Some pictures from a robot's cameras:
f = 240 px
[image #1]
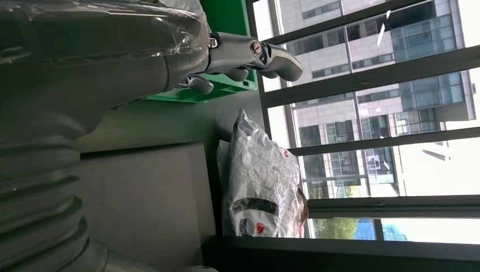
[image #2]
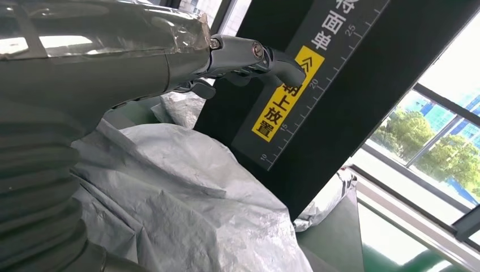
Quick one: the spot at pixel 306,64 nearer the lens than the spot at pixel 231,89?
yes
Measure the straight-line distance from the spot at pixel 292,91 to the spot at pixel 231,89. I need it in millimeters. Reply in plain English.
Close to 51mm.
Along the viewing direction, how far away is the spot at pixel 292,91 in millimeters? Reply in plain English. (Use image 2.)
About 181mm from the camera.
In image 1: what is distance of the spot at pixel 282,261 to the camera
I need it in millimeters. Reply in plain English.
It's roughly 273mm from the lens.
